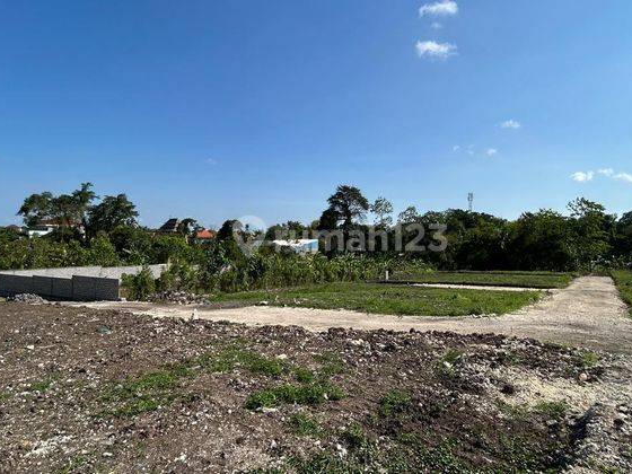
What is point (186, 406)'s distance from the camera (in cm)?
586

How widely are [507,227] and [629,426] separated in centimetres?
4543

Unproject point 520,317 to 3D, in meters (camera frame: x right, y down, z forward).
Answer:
(6.47, 2.55, 14.24)

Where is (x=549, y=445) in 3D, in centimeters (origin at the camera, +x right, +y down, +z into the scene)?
(264, 236, 509)

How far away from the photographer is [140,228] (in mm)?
56611

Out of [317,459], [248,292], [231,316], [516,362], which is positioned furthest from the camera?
[248,292]

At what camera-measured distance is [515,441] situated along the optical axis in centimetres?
514

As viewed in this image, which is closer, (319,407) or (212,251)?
(319,407)

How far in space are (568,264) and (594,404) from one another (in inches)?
1691

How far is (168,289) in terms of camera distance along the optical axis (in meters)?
22.5

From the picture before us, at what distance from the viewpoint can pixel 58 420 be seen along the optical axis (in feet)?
18.6

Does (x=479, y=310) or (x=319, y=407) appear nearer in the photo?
(x=319, y=407)

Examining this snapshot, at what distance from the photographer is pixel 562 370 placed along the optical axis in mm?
7802

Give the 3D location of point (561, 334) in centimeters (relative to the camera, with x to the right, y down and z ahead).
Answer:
(614, 245, 1124)

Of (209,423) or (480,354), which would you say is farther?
(480,354)

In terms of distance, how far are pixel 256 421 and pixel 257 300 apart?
13862 mm

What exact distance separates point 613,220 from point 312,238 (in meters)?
41.1

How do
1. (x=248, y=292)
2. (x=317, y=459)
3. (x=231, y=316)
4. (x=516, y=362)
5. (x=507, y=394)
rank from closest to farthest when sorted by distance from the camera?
(x=317, y=459), (x=507, y=394), (x=516, y=362), (x=231, y=316), (x=248, y=292)

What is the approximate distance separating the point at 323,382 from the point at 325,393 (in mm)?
487

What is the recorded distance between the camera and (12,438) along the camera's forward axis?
5.22m

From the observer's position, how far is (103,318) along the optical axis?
42.0 feet

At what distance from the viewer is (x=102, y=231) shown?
51243 mm

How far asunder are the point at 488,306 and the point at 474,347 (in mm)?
7538
